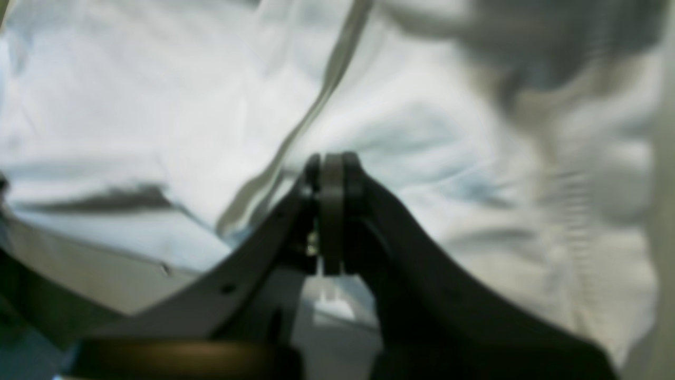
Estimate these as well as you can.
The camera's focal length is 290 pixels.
Quick one: depth of the surface at [667, 36] (cm)?
=> 11.5 centimeters
Tell me how far into the scene the surface at [465, 260] sits, measured from the camera. I need it in cm.
=> 14.6 centimeters
What depth would a depth sensor at the camera report for the surface at [45, 115] (cm)?
=> 31.6 centimeters
Looking at this photo, what's the depth of the surface at [630, 364] (cm)?
=> 12.0 centimeters
Between the surface at [532, 111] and the surface at [135, 181], which is at greater depth?
=> the surface at [135, 181]
Give me the depth of the surface at [380, 39]. I need it in cm.
=> 16.6 centimeters
What's the length of the vector from the surface at [45, 115] to the surface at [630, 364] (cm)?
=> 51.6 centimeters
How far apart, point to point, are the surface at [380, 39] and the surface at [465, 260] (cm)?
=> 13.0 centimeters
